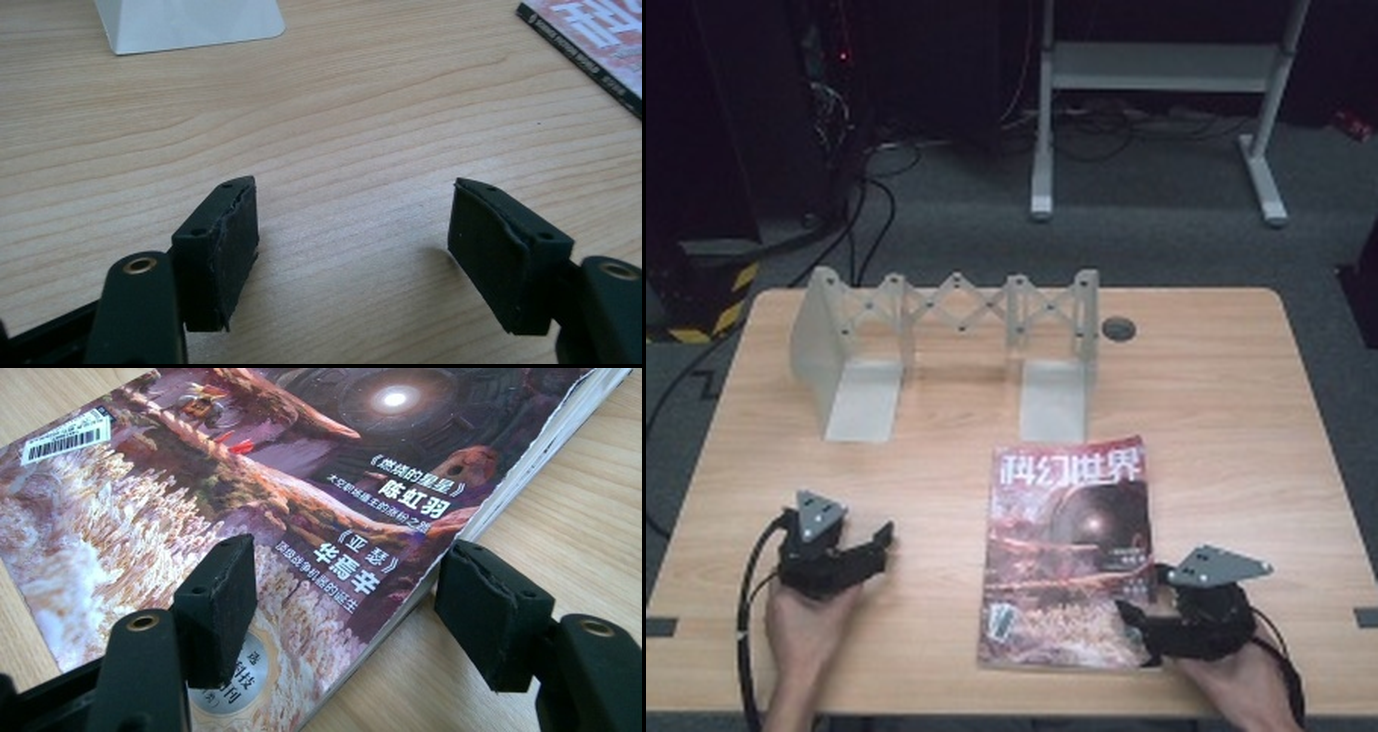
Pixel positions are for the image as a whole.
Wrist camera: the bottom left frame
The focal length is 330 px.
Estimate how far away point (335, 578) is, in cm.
9.3
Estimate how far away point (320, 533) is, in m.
0.102
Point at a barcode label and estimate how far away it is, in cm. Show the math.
Position in the image: (67, 437)
Opposite edges: (24, 447), (113, 420)
Size in the image = sqrt((113 - 24)^2 + (447 - 420)^2) = 93 px
True size: about 4.5 cm
Distance = focal length * true size / size in the image = 330 * 4.5 / 93 = 16.0 cm
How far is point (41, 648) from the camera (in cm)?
9.6
